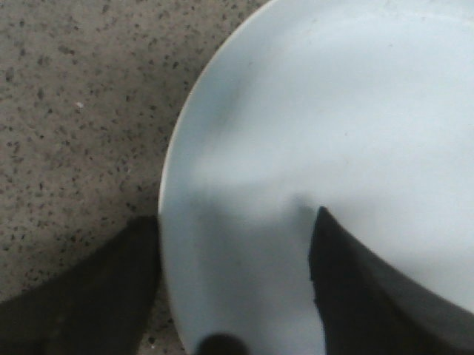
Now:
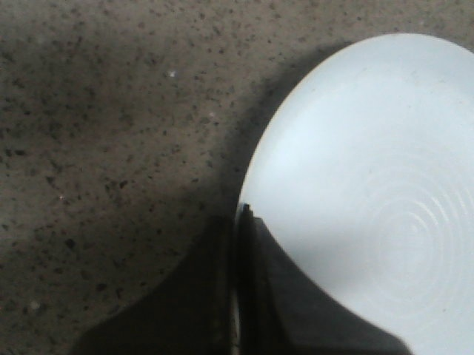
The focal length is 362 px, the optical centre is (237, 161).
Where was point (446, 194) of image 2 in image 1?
out of view
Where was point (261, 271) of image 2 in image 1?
on the gripper
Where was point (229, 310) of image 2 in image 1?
on the gripper
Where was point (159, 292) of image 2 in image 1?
on the gripper
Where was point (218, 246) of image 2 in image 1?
on the gripper
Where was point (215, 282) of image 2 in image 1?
on the gripper
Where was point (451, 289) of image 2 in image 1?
out of view
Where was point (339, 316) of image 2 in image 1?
on the gripper
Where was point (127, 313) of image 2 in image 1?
on the gripper
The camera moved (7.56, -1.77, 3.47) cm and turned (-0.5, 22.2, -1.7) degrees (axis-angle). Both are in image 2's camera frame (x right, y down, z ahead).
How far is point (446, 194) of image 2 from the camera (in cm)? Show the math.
In image 1: out of view, so can't triangulate
Depth: about 18.8 cm
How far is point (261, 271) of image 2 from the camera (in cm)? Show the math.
In image 1: it moves with the camera, so can't triangulate
Depth: about 8.5 cm
